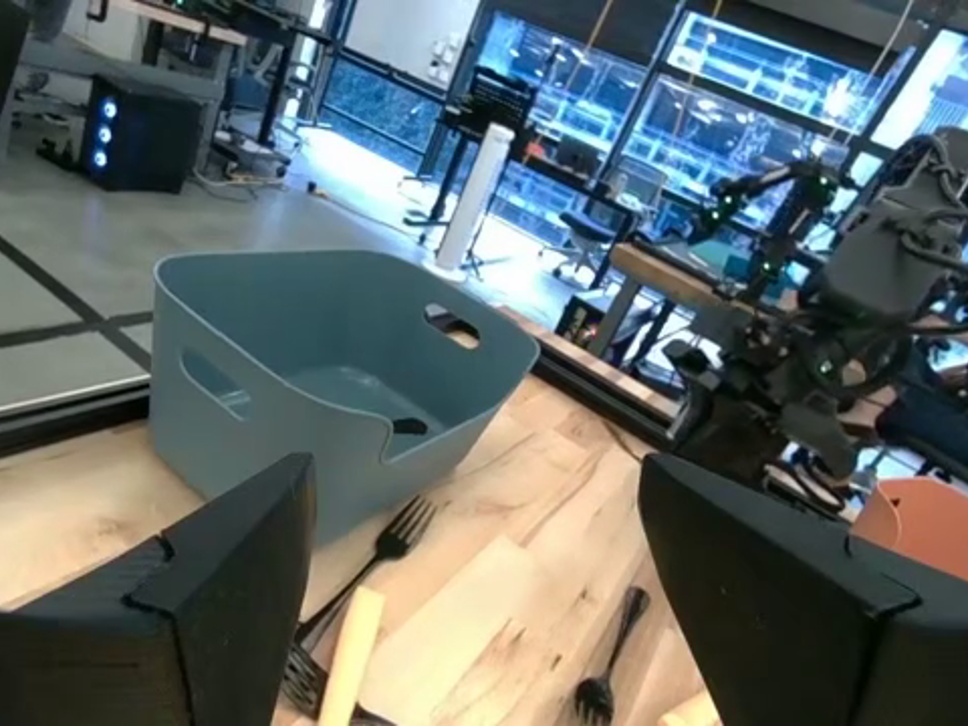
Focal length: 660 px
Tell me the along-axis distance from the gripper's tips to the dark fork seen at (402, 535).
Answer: 27.5 cm.
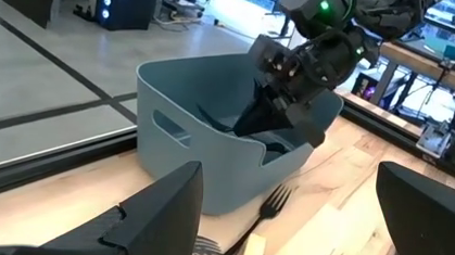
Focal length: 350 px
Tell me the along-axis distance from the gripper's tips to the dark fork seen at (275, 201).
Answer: 28.4 cm.
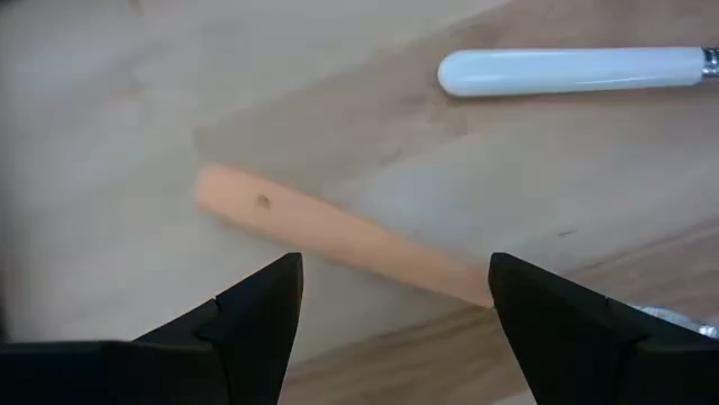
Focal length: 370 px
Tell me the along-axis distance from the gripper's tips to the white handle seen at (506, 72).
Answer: 3.5 cm.
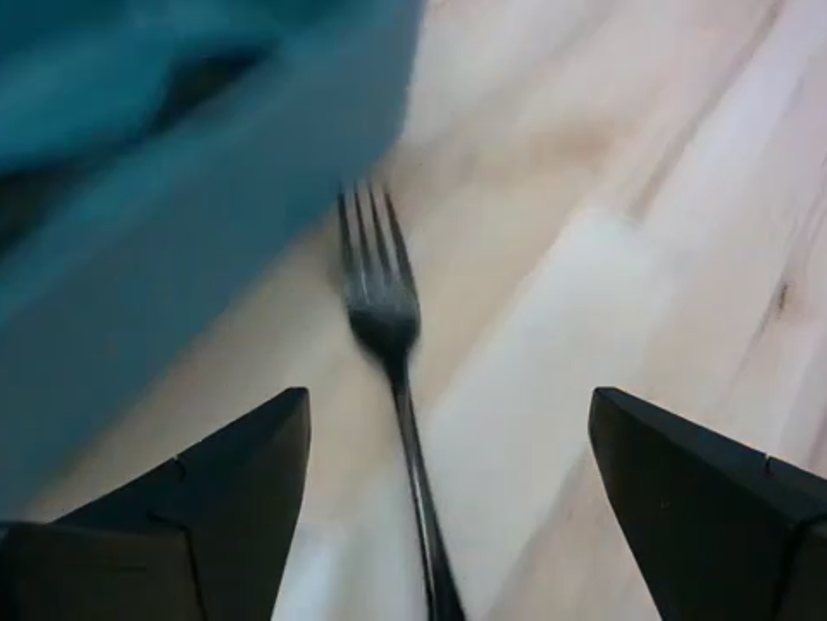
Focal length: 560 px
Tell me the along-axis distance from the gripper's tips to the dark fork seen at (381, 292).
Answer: 7.8 cm.
